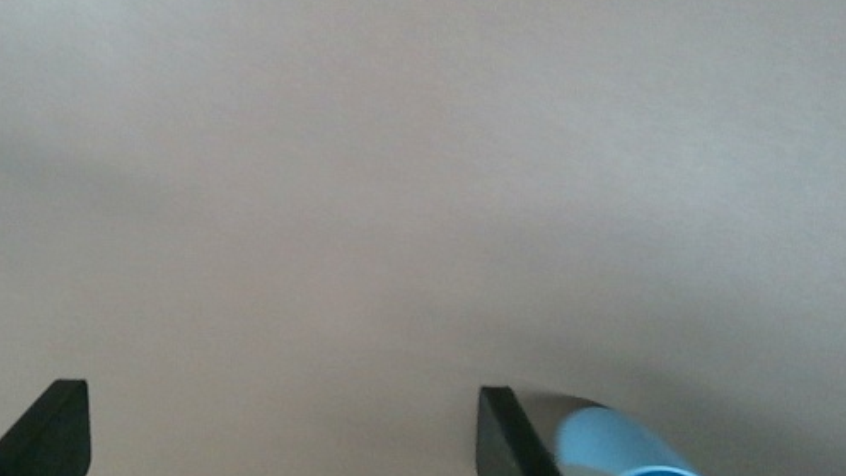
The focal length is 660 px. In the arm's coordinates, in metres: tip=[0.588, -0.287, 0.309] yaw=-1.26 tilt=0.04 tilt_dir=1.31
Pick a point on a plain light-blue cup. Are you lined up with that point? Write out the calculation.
Plain light-blue cup: at (596, 437)
Spot straight below the gripper: (328, 231)
Gap right in the image: about 0.173 m
Gap up in the image: about -0.130 m
Image right, in the arm's axes = (cos(yaw), sin(yaw)) = (cos(-1.26), sin(-1.26)) = (0.306, -0.952)
Image up, in the arm's axes = (-sin(yaw), cos(yaw)) = (0.952, 0.306)
Move = gap right * image right + gap up * image up = 0.173 * (0.306, -0.952) + (-0.130) * (0.952, 0.306) = (-0.071, -0.204) m
Target = tip + move = (0.588, -0.287) + (-0.071, -0.204) = (0.517, -0.491) m
Distance to move = sqrt((-0.071)^2 + (-0.204)^2) = 0.216 m
Lined up (within 0.02 m)? 0.216 >= 0.02, so no
